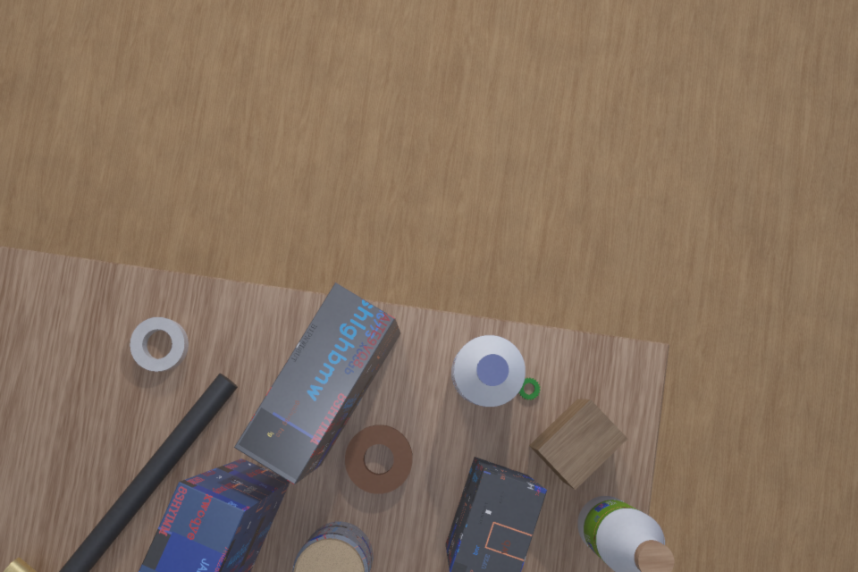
- For the surface at (481, 549) and the surface at (749, 154), whose distance to the camera is larger?
A. the surface at (749, 154) B. the surface at (481, 549)
- A
- Farther one, the gear at (534, 393) or the surface at (623, 512)?
A. the gear at (534, 393) B. the surface at (623, 512)
- A
- I'd like the distance from the camera to the surface at (349, 404).
A. 923 mm B. 485 mm
- A
